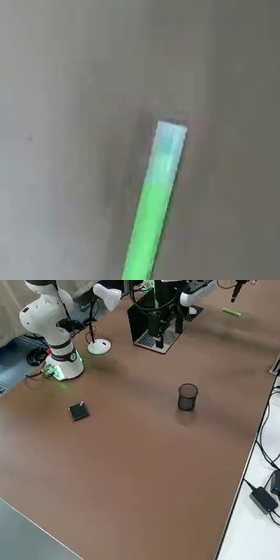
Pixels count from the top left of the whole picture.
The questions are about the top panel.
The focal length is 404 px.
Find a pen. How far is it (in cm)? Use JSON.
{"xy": [144, 236], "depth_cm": 21.6}
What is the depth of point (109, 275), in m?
0.229
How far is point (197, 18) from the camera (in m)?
0.198
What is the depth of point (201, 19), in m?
0.198
